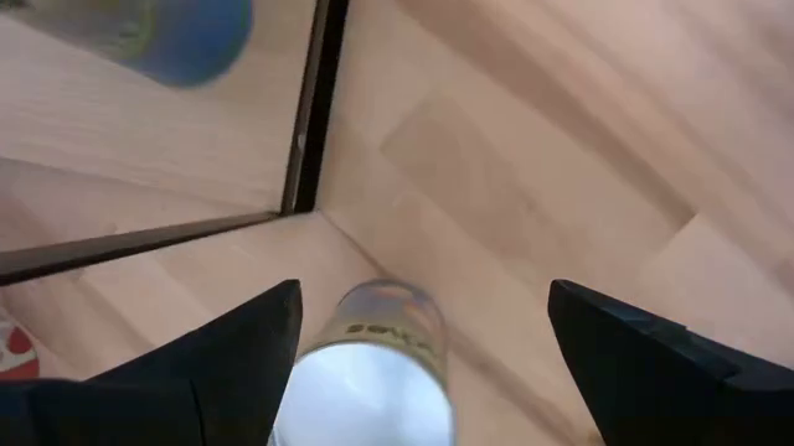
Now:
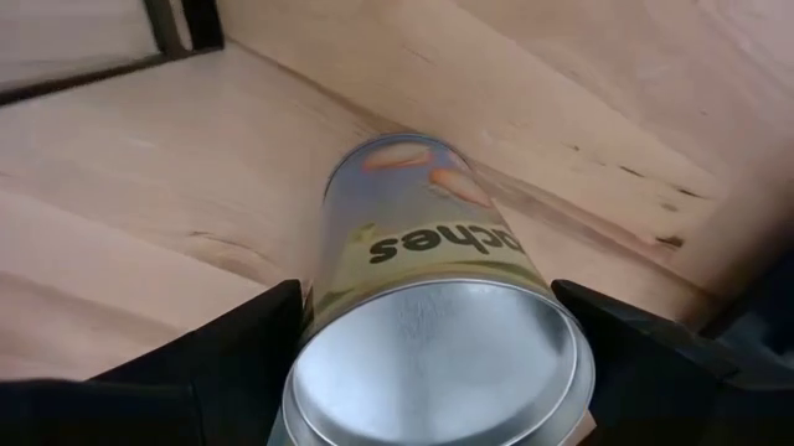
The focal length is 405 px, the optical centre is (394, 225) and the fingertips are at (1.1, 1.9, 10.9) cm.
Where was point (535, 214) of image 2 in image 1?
[488, 379]
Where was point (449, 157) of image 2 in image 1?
[423, 303]
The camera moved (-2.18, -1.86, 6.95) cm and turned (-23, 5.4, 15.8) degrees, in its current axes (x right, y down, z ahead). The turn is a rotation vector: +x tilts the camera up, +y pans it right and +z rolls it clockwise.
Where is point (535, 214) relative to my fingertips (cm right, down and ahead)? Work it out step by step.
In image 1: (488, 379)
Lens distortion: small
Without the rotation = (488, 379) rotated by (23, -5.4, -15.8) degrees = (458, 187)
Disparity in x = 458 - 535 = -77 px
Pixels from centre = 458 - 394 = 64 px
Depth = (focal length * move right - pixels from centre * move ahead) / disparity = (405 * (-2.18) - 64 * 6.95) / (-77) = (-882.9 - 444.8) / (-77) = -1327.7 / (-77) = 17.2 cm
Right of the camera = (x - centre x) * depth / focal length = (535 - 394) * 17.2 / 405 = 6.0 cm
Down from the camera = (y - centre y) * depth / focal length = (214 - 225) * 17.2 / 405 = -0.5 cm
Offset = (right, down, depth) - fingertips = (6.0, -0.5, 17.2) - (1.1, 1.9, 10.9) = (4.9, -2.4, 6.3) cm
If I closed now, would that point be between the fingertips? no
